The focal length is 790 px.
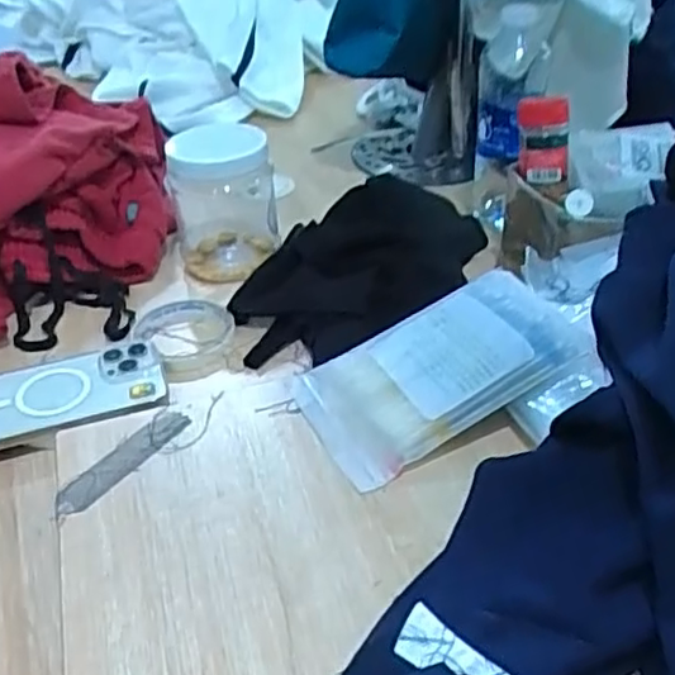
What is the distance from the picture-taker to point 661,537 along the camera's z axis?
1.162 ft

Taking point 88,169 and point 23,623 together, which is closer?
point 23,623

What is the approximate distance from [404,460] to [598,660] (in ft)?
0.525

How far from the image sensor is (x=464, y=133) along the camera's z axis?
0.892m

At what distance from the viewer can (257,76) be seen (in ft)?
3.560

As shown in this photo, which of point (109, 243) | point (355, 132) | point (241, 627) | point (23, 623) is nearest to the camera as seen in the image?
point (241, 627)

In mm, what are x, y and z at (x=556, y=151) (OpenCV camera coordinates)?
(182, -154, 659)

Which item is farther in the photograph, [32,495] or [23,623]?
[32,495]

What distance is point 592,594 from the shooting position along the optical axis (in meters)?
0.367

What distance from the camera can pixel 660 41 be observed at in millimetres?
820

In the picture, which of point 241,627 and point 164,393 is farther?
point 164,393

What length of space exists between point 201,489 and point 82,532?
0.072m

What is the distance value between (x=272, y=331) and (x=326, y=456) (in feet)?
0.616

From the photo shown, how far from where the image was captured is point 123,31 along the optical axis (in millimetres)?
1198

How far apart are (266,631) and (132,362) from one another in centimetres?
27.4

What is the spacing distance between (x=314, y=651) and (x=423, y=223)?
417mm

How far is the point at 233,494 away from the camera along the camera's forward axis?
47.3 cm

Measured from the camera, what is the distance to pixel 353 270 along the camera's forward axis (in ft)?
2.309

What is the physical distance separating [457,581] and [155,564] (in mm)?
165

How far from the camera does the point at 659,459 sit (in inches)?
14.57

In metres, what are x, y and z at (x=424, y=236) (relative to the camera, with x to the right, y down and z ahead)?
(0.078, -0.090, 0.707)

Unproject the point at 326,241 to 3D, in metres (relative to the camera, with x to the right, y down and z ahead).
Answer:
(-0.010, -0.086, 0.709)

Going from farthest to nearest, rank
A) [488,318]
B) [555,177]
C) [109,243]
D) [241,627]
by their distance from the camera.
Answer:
[109,243], [555,177], [488,318], [241,627]
